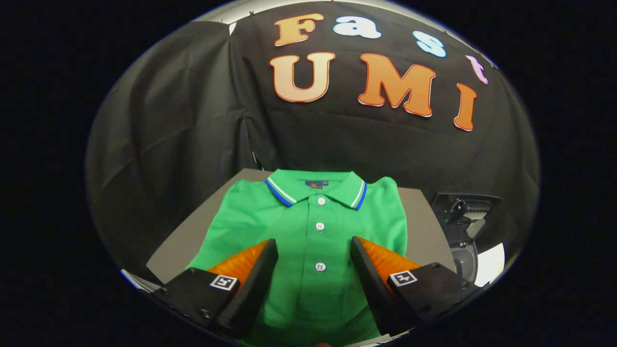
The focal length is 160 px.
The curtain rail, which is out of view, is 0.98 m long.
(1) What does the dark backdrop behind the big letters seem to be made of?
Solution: It seems to be made of black fabric.
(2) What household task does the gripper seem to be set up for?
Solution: Folding a garment
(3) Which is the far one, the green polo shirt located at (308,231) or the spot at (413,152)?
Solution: I'd go with the spot at (413,152).
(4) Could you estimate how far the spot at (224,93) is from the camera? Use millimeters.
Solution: About 663 millimeters.
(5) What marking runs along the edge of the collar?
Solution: White and blue stripes
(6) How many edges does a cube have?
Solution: 12 edges
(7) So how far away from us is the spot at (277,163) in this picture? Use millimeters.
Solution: Around 1015 millimeters.
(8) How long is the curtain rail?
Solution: 0.98 m
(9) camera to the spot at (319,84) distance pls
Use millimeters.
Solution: I'd estimate 644 millimeters.
